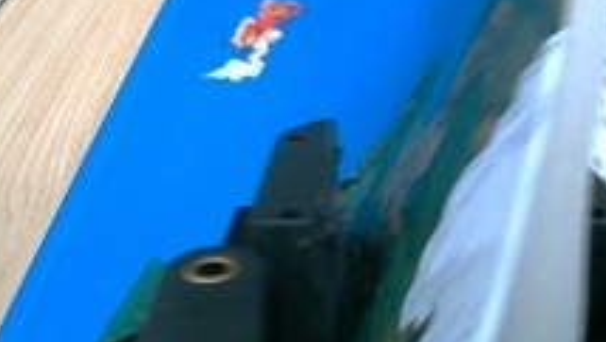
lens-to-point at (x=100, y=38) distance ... 265 mm
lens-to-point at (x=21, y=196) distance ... 228 mm
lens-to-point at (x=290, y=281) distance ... 80 mm
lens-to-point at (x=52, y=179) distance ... 229 mm
